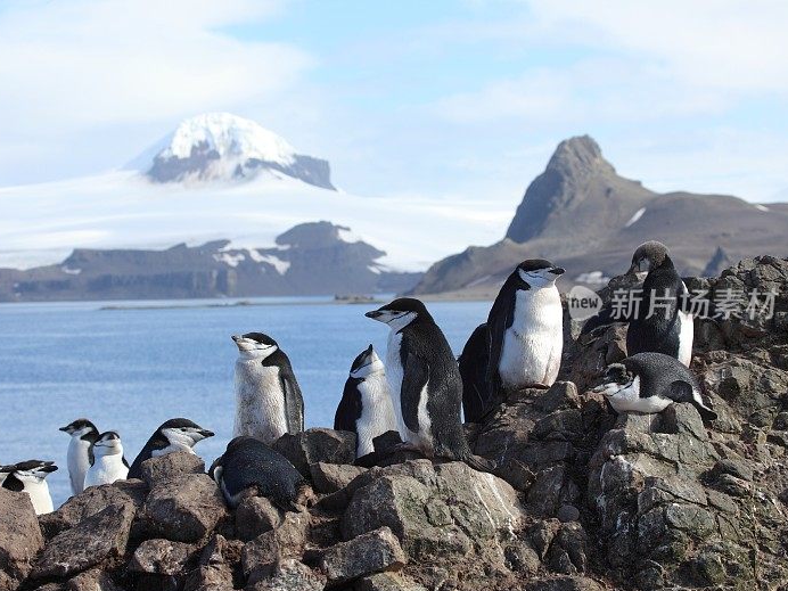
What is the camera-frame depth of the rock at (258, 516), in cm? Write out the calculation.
Edges: (236, 534), (280, 513)
Real span parallel to the image plane ~ 30.7 cm
Span in pixels = sqrt((280 - 236)**2 + (534 - 513)**2) = 49 px
Focal length ~ 1260 px
Distance = focal length * real span / span in pixels = 1260 * 30.7 / 49 = 789.4 cm
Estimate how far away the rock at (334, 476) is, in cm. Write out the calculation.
Edges: (309, 466), (366, 470)
Real span parallel to the image plane ~ 38.0 cm
Span in pixels = sqrt((366 - 309)**2 + (470 - 466)**2) = 57 px
Distance = focal length * real span / span in pixels = 1260 * 38.0 / 57 = 840.0 cm
